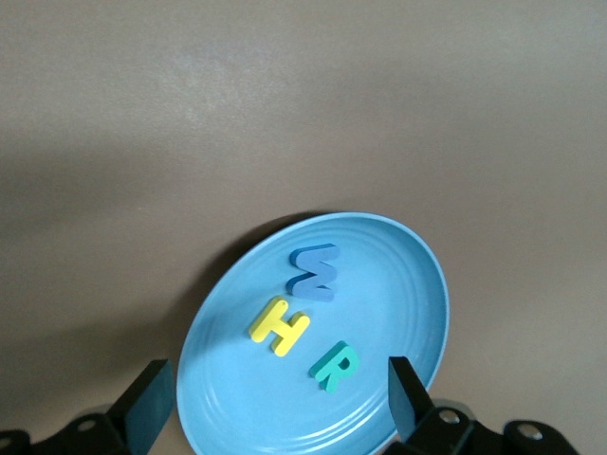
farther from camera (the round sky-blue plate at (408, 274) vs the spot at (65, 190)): The round sky-blue plate at (408, 274).
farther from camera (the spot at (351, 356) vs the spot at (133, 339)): The spot at (351, 356).
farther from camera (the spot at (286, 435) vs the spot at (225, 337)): The spot at (286, 435).
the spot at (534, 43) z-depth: 28.5 centimetres.
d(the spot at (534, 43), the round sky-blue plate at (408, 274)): 20.8 centimetres.
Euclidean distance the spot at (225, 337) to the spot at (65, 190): 11.9 centimetres.
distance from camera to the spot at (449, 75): 25.8 centimetres.
